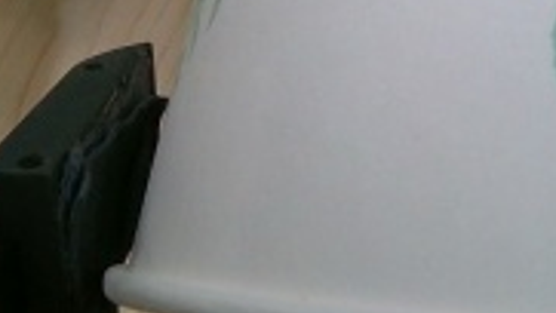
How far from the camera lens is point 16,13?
258 millimetres

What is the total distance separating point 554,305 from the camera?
0.175 ft

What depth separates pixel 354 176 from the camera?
54 mm

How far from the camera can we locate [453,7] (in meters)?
0.054

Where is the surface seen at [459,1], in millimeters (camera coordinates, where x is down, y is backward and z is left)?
(-13, -54, -15)

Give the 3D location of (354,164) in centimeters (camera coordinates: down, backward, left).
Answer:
(0.1, -5.4, -0.6)

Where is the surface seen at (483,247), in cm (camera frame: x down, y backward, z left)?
(0.7, -5.3, -1.6)

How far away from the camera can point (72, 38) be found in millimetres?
259

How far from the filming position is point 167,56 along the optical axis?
0.265 m

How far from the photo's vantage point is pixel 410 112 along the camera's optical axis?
54 mm

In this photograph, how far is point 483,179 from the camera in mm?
53

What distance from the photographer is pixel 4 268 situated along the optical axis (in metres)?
0.072
